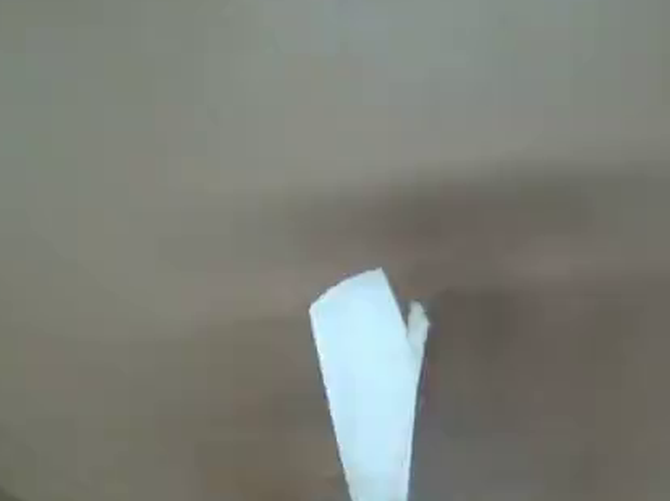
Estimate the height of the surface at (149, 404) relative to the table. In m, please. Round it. 0.00m
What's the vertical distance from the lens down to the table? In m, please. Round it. 0.28m
